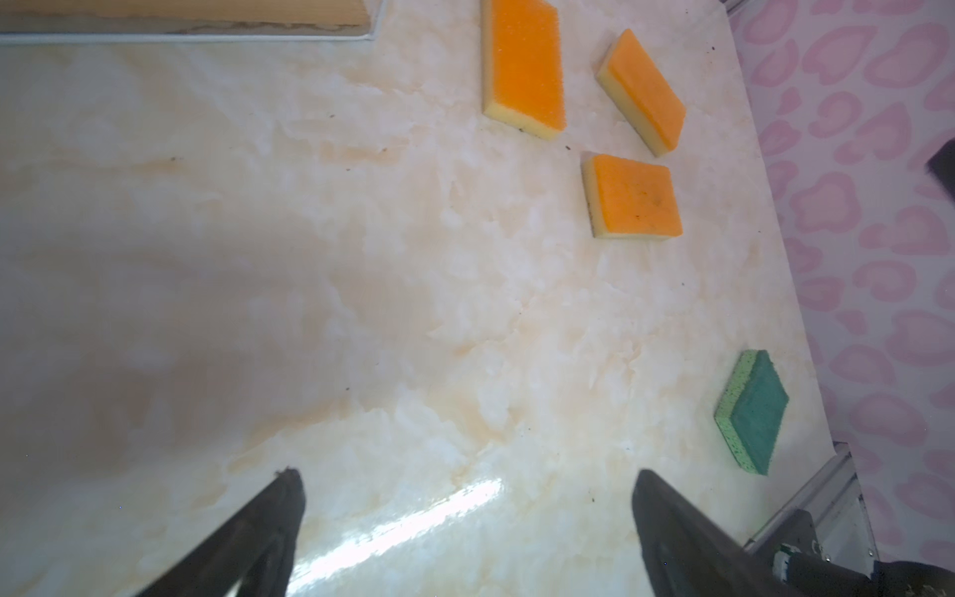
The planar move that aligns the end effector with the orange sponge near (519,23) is 50 mm to the right and 154 mm up.
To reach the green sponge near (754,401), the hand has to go right.
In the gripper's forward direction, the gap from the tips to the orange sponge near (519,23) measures 278 mm.
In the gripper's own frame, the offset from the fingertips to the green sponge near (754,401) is 319 mm to the right, 167 mm down and 211 mm forward.
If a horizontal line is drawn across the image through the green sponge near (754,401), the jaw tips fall below it.
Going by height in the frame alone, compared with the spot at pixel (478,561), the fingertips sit higher.
